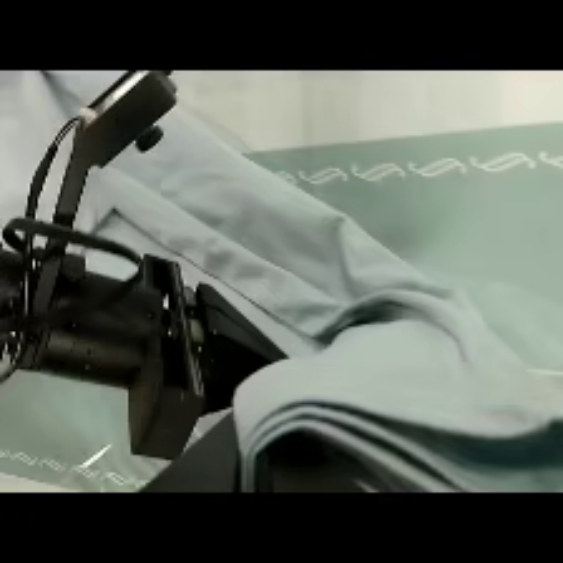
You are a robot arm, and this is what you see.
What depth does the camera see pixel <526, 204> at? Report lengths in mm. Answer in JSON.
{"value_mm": 328}
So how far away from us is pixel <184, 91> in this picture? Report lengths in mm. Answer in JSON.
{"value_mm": 412}
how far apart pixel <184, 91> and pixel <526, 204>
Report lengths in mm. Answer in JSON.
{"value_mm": 240}
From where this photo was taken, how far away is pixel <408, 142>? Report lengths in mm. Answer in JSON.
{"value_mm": 351}
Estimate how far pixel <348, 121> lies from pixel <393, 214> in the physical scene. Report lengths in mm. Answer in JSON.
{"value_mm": 65}
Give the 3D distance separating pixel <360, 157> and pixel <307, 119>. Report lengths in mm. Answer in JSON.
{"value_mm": 43}
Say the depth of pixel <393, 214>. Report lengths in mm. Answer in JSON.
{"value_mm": 368}
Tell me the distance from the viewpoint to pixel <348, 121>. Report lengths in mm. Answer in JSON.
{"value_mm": 362}
